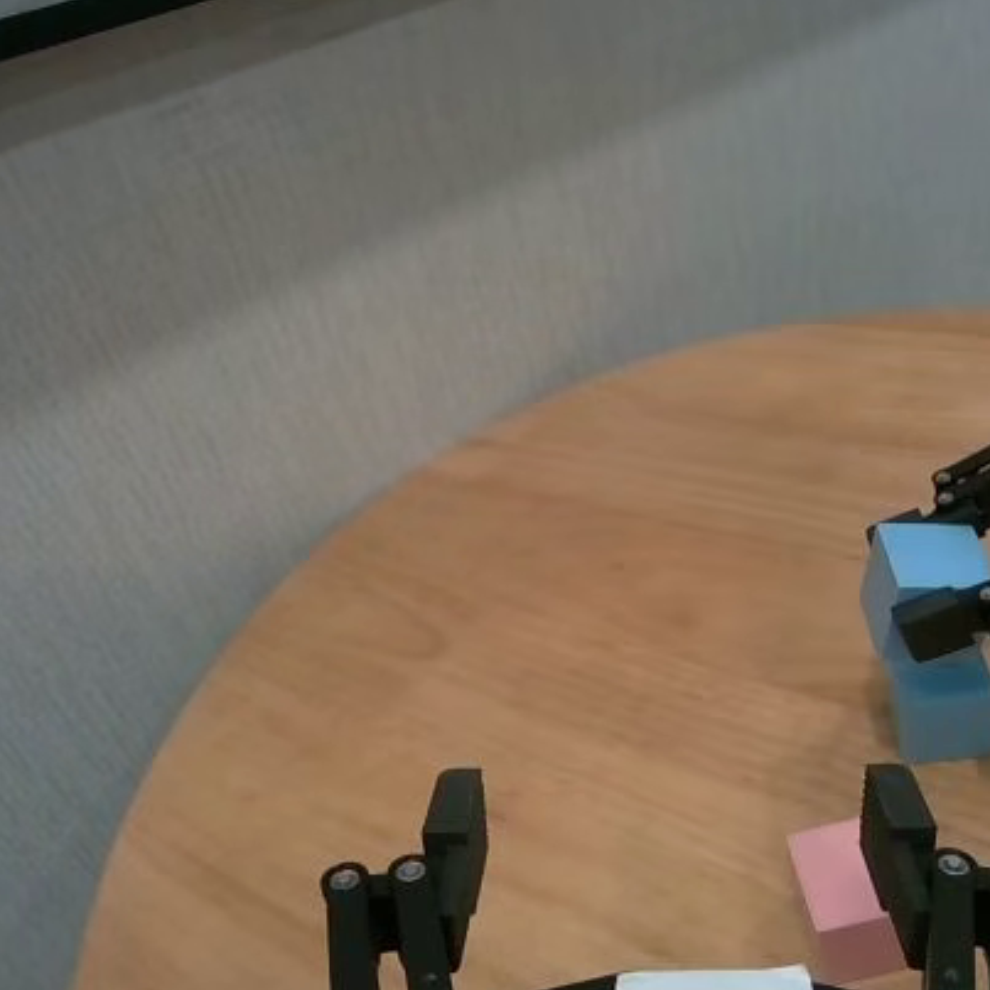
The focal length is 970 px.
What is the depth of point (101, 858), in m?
0.465
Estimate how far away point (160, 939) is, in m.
0.315
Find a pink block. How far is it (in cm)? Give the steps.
Location: (856, 937)
Opposite edges: (827, 827), (864, 975)
Size in pixels = sqrt((864 - 827)**2 + (975 - 827)**2) = 153 px
Real size ~ 3.9 cm
Distance from the camera = focal length * real size / size in pixels = 970 * 3.9 / 153 = 24.7 cm
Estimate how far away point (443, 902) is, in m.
0.143
